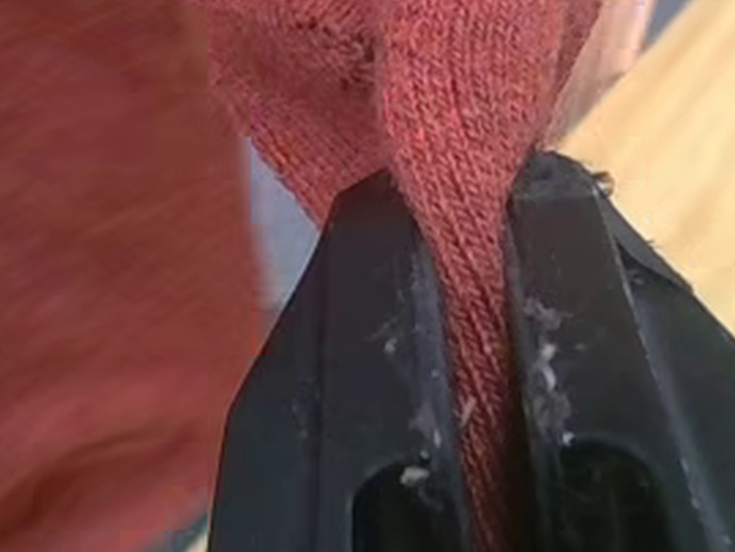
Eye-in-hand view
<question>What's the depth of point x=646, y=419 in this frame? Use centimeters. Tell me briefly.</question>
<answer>The camera sees point x=646, y=419 at a depth of 6.4cm.</answer>
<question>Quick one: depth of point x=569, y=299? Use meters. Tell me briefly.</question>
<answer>In camera coordinates, point x=569, y=299 has a depth of 0.071m.</answer>
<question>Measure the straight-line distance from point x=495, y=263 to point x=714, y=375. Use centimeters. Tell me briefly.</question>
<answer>The 3D distance between point x=495, y=263 and point x=714, y=375 comes to 1.8cm.</answer>
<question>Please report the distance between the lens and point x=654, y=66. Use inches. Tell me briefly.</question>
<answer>Point x=654, y=66 lies at roughly 15.2in from the camera.</answer>
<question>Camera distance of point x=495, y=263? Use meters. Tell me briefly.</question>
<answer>The range from the camera to point x=495, y=263 is 0.081m.</answer>
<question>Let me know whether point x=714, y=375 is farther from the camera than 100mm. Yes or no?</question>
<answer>no</answer>
